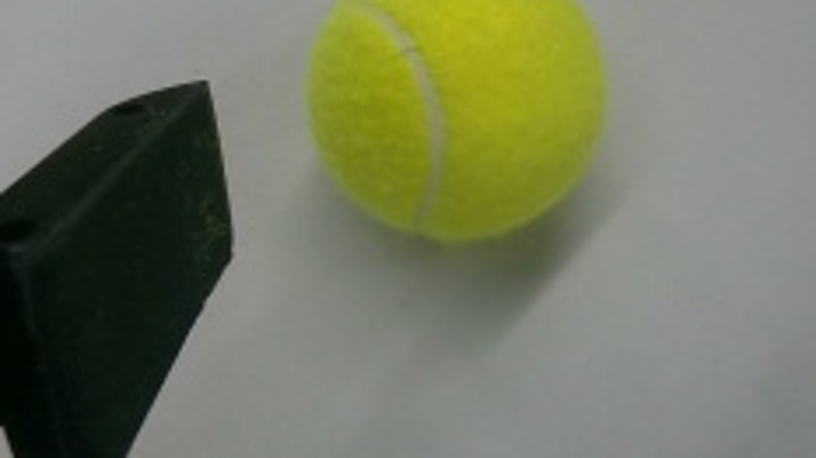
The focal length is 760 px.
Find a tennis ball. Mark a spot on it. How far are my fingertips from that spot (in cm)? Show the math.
Where the fingertips would meet: pixel (526, 156), depth ~ 10.8 cm
Tennis ball: pixel (453, 68), depth ~ 14.2 cm
Ahead = object depth - fingertip depth = 14.2 - 10.8 = 3.4 cm
Right of the fingertips ~ -1.2 cm
Down from the fingertips ~ -1.8 cm
Total distance = sqrt(ahead**2 + right**2 + down**2) = sqrt(3.4**2 + (-1.2)**2 + (-1.8)**2) = 4.0 cm
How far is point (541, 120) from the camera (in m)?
0.15
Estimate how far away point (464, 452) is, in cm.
16.7
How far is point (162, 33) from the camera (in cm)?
20.8
